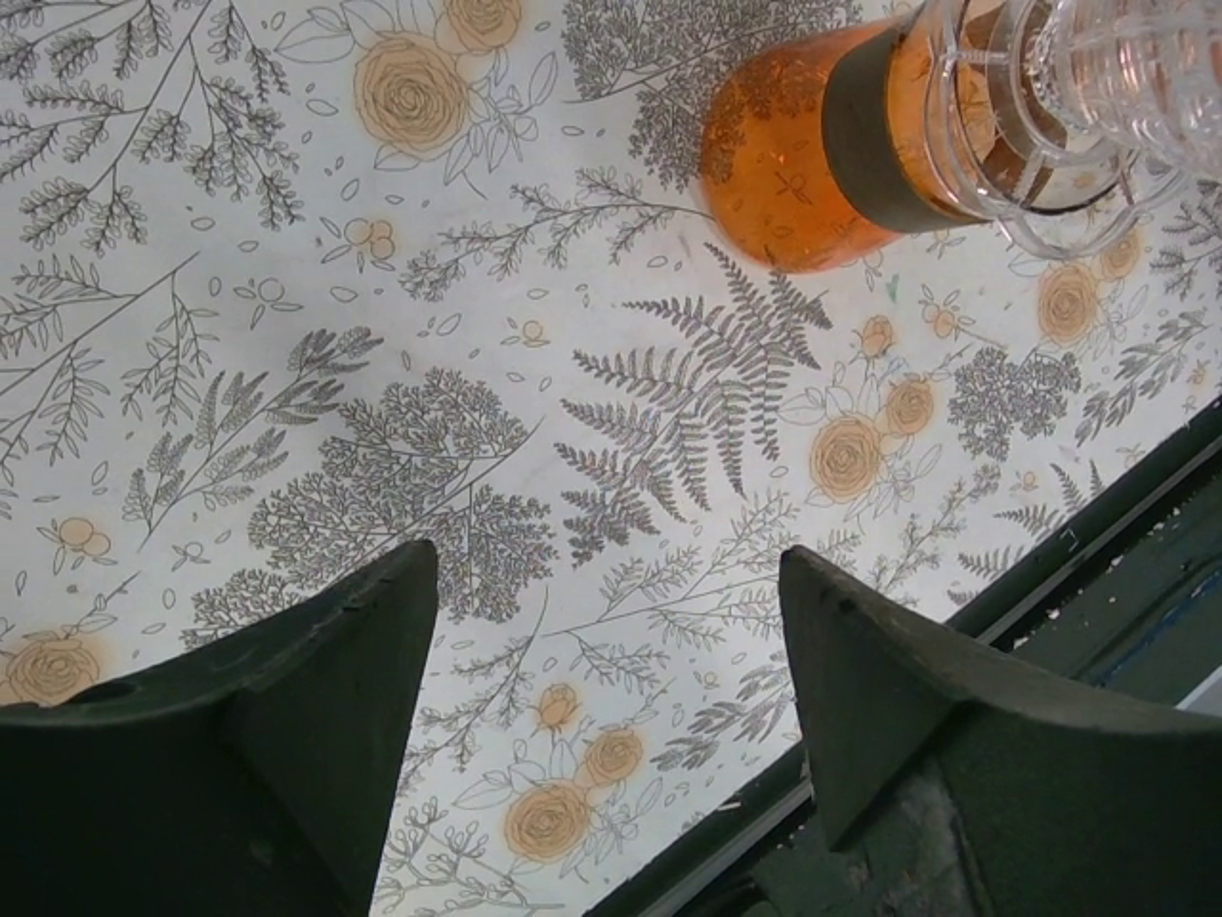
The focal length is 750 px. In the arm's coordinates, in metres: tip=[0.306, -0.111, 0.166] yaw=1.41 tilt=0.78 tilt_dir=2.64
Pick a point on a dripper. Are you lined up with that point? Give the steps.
Dripper: pixel (1054, 100)
Where the gripper would land if lowered straight down: (483, 458)
Offset right in the picture ≈ 0.118 m
Offset up in the picture ≈ 0.105 m
Picture right, in the arm's axes = (cos(yaw), sin(yaw)) = (cos(1.41), sin(1.41)) = (0.160, 0.987)
Picture up, in the arm's axes = (-sin(yaw), cos(yaw)) = (-0.987, 0.160)
Move = offset right * picture right + offset up * picture up = 0.118 * (0.160, 0.987) + 0.105 * (-0.987, 0.160) = (-0.085, 0.133) m
New position = tip + move = (0.306, -0.111) + (-0.085, 0.133) = (0.221, 0.022) m
Distance to move = sqrt((-0.085)^2 + 0.133^2) = 0.158 m
Lined up (within 0.02 m)? 0.158 >= 0.02, so no
